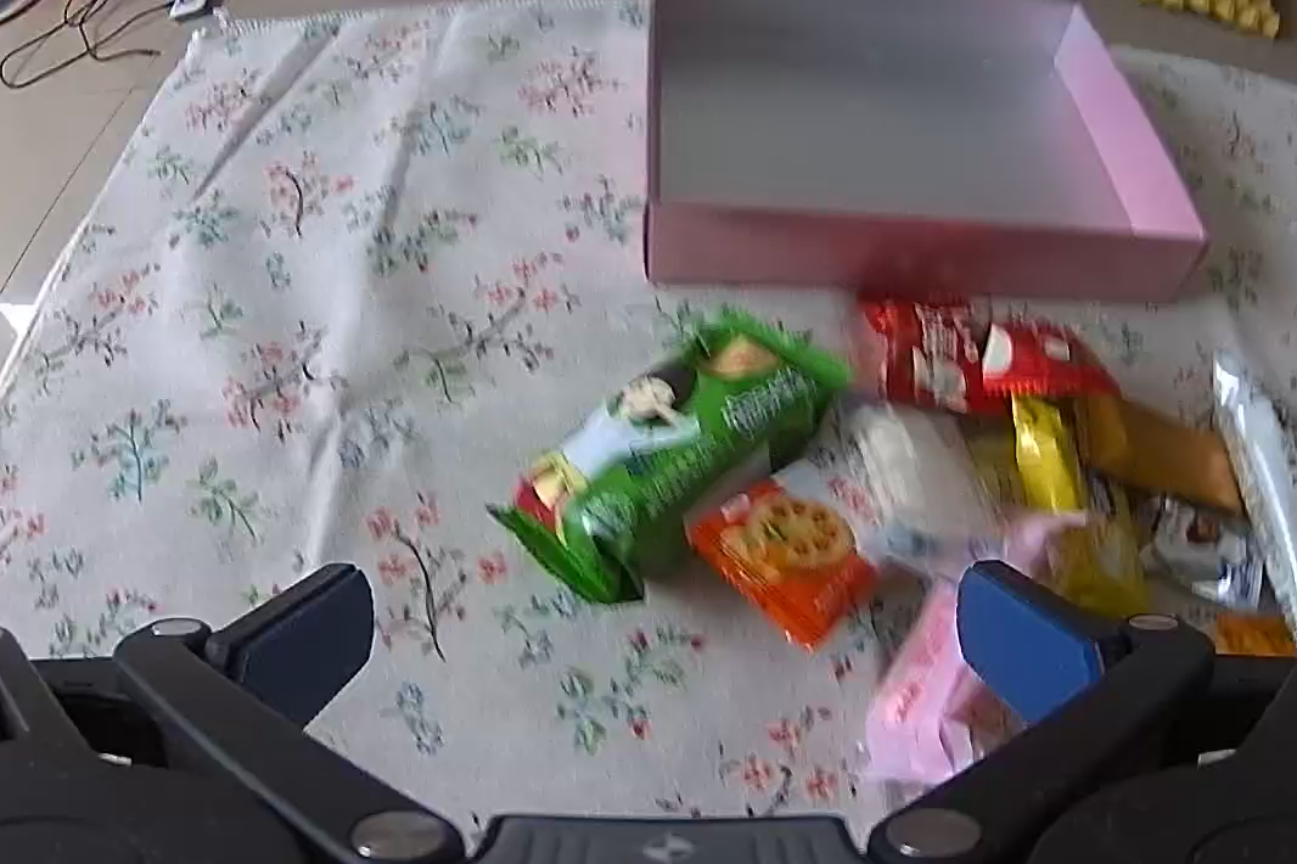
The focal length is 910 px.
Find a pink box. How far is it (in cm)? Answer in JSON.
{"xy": [851, 128], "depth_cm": 43.9}
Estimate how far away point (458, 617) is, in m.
0.288
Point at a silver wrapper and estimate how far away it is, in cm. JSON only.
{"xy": [1283, 508], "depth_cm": 28.4}
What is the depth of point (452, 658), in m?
0.279
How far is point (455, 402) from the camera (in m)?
0.338
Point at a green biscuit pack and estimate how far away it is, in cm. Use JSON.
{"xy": [702, 425], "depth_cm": 28.0}
